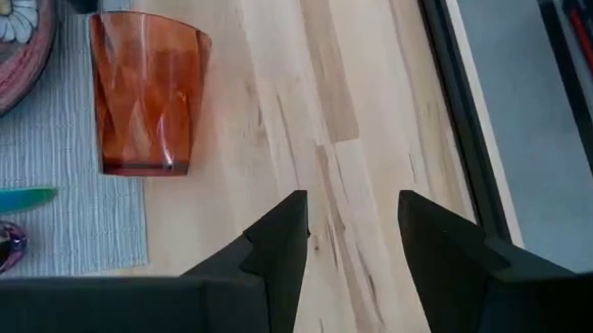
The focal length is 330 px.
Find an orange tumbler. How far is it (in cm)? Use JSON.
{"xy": [146, 93], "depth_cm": 23.2}
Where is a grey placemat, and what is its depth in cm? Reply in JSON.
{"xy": [71, 221], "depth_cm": 28.0}
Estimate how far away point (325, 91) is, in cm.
32.4
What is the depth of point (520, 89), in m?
1.231
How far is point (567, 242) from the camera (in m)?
1.172
